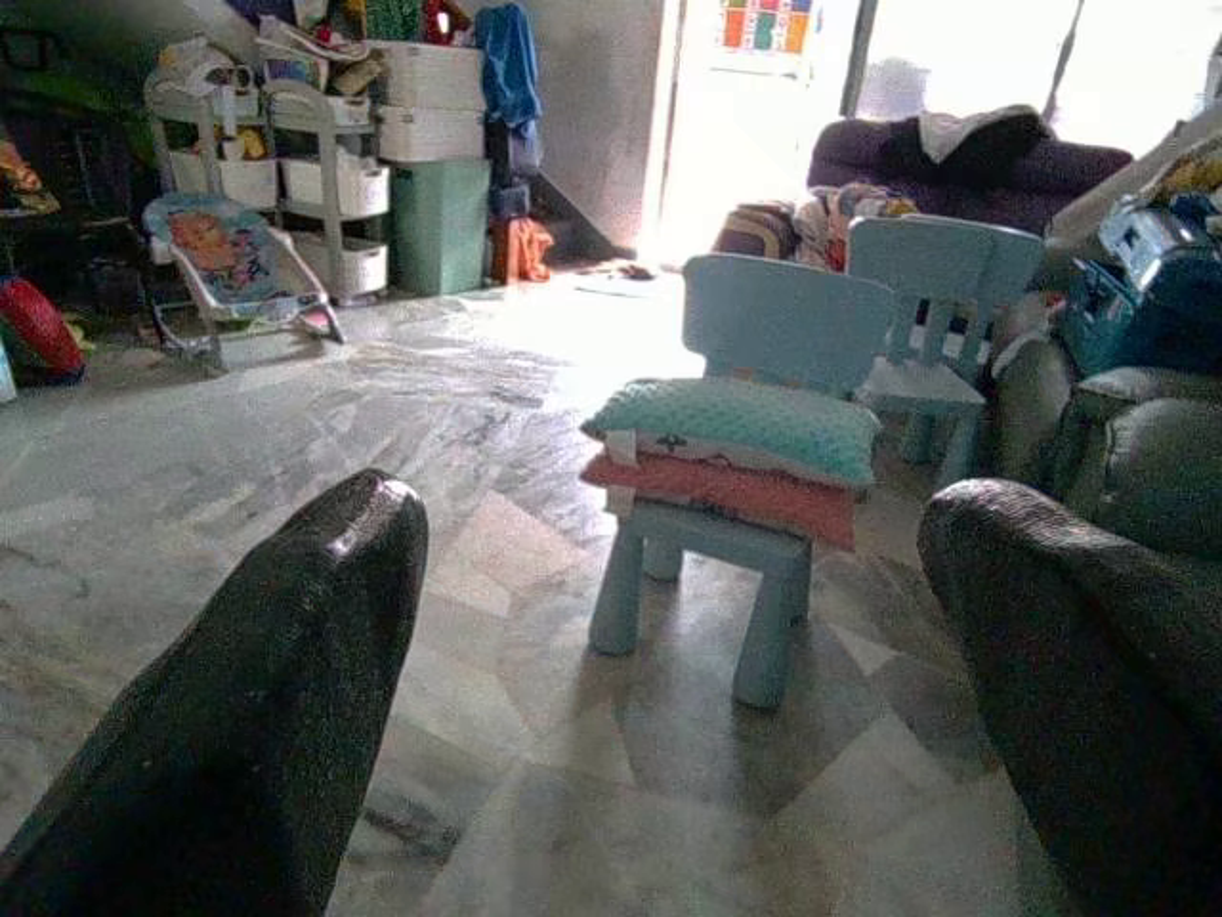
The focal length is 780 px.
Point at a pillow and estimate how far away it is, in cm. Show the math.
Position in the image: (732, 421)
Edge pixels: (598, 412), (873, 441)
Apparent span = sqrt((873 - 598)^2 + (441 - 412)^2) = 277 px
Real span: about 41.8 cm
Depth = focal length * real span / apparent span = 780 * 41.8 / 277 = 117.7 cm
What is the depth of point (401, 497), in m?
0.10
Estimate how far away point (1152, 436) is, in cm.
96.6
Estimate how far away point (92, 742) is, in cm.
6.0
